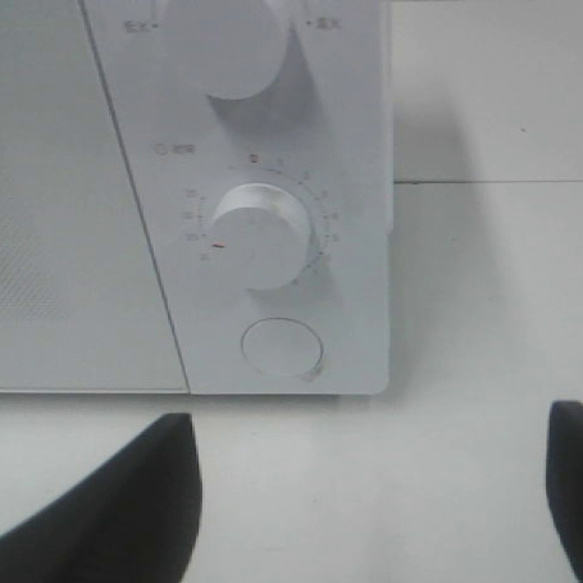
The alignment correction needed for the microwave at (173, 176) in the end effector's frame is 2.6 inches left and 1.0 inches up.
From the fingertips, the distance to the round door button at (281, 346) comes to 6.4 inches.
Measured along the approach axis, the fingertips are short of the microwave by 5.1 inches.
